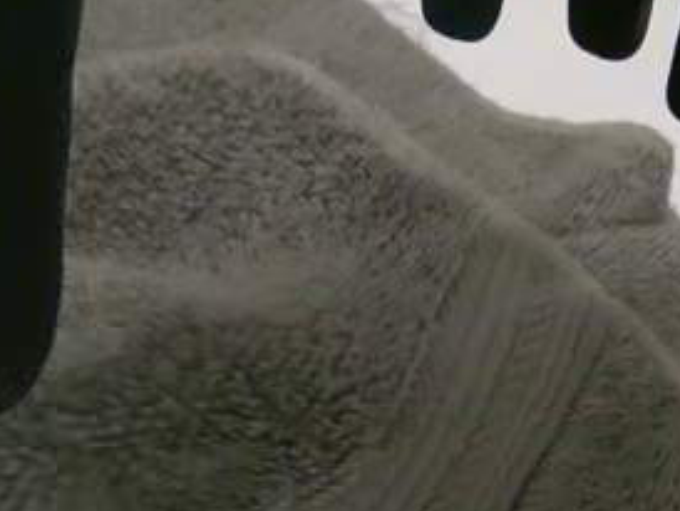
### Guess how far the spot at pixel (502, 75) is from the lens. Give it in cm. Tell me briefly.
The spot at pixel (502, 75) sits 43.8 centimeters from the camera.

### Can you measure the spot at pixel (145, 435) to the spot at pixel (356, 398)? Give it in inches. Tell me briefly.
From the spot at pixel (145, 435) to the spot at pixel (356, 398) it is 2.1 inches.

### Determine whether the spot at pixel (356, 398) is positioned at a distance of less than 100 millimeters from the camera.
nope

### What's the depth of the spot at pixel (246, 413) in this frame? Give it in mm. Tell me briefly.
From the viewpoint of this photo, the spot at pixel (246, 413) is 241 millimeters away.

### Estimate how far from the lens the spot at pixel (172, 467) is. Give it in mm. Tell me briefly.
Measured from the camera, the spot at pixel (172, 467) is 246 millimeters away.

